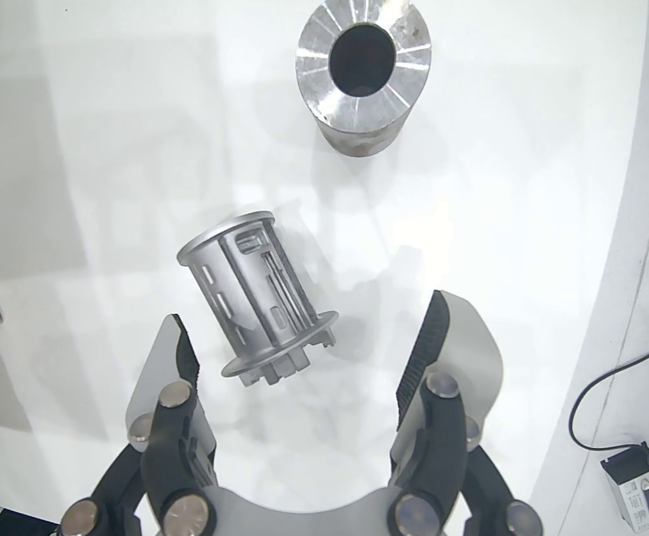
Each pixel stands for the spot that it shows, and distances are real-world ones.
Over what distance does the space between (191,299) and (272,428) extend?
93 mm

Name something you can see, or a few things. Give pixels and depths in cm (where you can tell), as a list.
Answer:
- thick ring (358,115)
- slotted drum (259,289): 12.1 cm
- table (106,115): 15.4 cm

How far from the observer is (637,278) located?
24.95 inches

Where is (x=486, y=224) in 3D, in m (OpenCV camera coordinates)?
(0.074, -0.019, 0.145)

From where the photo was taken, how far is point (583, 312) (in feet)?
0.485

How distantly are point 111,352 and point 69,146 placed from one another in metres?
0.123

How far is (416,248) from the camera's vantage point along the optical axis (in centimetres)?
15.1

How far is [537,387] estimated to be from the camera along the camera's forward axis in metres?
0.159

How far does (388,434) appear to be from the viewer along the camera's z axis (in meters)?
0.175

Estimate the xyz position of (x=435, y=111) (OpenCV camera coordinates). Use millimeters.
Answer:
(47, -66, 137)

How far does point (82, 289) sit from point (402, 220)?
0.621 ft

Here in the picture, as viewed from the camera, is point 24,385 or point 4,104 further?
point 24,385

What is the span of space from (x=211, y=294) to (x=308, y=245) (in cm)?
5.5

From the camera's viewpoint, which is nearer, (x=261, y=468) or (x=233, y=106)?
(x=233, y=106)

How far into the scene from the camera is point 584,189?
0.447ft

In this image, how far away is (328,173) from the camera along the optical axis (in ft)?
0.486

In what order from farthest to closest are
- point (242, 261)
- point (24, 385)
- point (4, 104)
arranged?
1. point (24, 385)
2. point (4, 104)
3. point (242, 261)

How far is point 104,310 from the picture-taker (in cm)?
18.2
